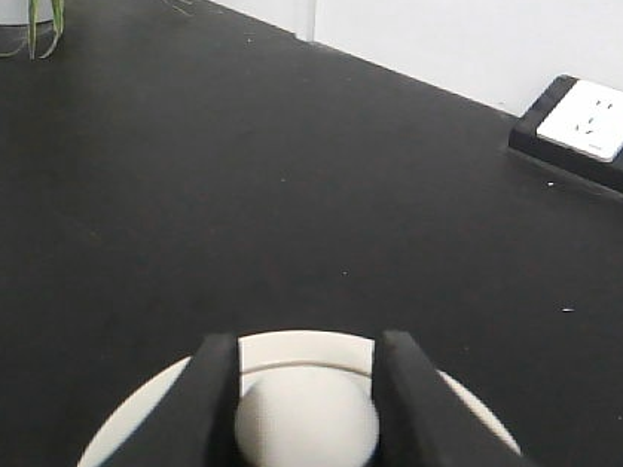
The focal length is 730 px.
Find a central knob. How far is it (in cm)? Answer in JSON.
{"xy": [305, 423], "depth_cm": 11.0}
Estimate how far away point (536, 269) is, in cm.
61.0
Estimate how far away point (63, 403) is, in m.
0.46
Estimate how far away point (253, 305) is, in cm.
55.3
